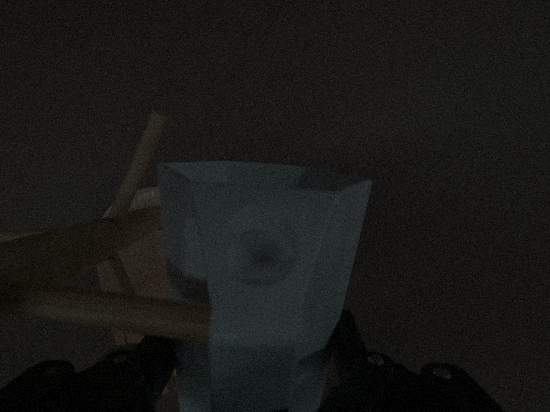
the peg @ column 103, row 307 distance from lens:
94 millimetres.
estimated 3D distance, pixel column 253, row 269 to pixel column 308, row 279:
17 millimetres.
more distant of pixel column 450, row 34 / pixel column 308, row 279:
Pixel column 450, row 34.
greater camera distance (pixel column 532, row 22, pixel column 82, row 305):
Pixel column 532, row 22.
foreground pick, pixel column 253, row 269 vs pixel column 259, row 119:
Pixel column 253, row 269.
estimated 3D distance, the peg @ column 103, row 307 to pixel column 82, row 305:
6 millimetres.
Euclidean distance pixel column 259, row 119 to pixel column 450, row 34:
243 millimetres.
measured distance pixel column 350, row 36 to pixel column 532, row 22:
225 millimetres.
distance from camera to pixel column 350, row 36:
364 millimetres.
